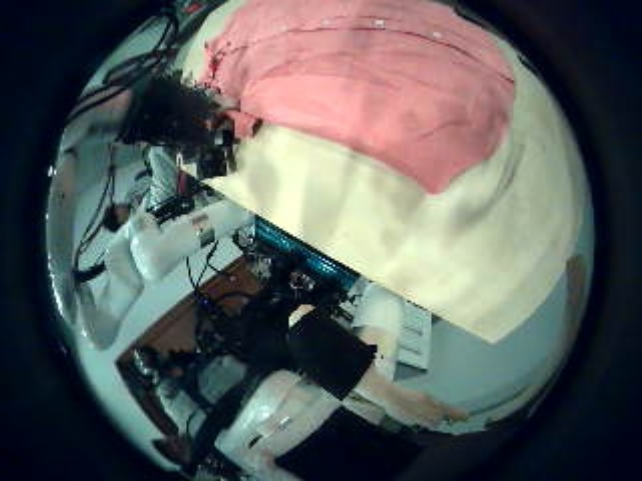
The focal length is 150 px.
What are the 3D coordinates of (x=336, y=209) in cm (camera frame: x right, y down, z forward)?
(3.2, -4.4, 23.8)

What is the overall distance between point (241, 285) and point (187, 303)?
0.563 meters

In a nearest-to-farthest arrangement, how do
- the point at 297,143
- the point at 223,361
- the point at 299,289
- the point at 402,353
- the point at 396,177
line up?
1. the point at 396,177
2. the point at 297,143
3. the point at 223,361
4. the point at 299,289
5. the point at 402,353

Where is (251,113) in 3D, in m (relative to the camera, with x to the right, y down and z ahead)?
(-0.108, -0.208, 0.196)

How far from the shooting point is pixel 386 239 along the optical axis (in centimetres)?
21.9

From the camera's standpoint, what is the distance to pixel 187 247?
0.274 metres

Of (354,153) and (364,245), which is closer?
(354,153)

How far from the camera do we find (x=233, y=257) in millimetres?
1643

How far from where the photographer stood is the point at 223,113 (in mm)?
215

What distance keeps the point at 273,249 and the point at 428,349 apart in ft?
3.789

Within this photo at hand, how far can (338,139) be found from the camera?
0.163 meters

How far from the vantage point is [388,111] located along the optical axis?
13.3 cm

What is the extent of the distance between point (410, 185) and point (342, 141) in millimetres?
102

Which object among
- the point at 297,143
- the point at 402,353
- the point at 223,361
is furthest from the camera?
the point at 402,353

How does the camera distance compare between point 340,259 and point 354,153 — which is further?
point 340,259

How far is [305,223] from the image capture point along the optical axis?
28.2 cm

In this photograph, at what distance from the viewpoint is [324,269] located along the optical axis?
1.277ft

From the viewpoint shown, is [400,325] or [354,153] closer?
[354,153]

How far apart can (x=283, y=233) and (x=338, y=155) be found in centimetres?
25.7

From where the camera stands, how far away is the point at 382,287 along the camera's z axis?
0.274 meters

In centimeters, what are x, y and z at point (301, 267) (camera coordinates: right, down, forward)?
(-4.1, 9.0, 43.0)

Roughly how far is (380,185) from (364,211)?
4.5 cm

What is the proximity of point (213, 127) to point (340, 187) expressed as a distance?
0.901 feet
